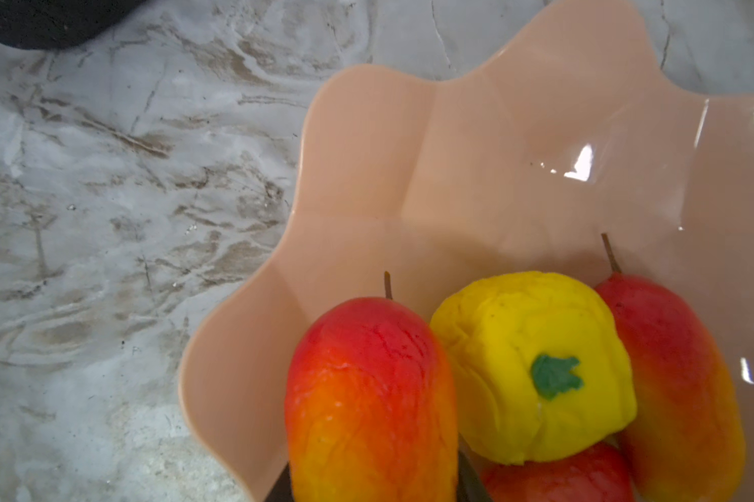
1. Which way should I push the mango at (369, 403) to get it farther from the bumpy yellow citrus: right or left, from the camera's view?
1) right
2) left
2)
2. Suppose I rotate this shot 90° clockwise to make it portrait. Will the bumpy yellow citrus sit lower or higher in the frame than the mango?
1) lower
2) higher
1)
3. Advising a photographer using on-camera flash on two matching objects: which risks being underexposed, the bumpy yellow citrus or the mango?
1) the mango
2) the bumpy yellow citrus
2)
